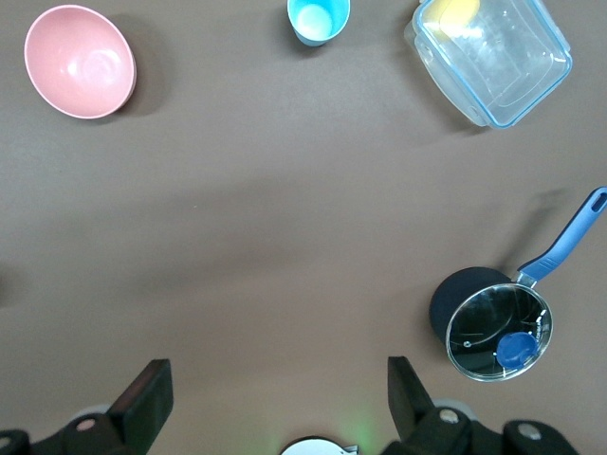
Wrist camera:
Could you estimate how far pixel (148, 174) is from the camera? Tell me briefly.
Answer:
561 mm or so.
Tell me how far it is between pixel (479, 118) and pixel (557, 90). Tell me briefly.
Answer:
About 166 mm.
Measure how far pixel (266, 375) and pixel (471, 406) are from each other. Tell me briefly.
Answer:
Roughly 404 mm in a straight line.
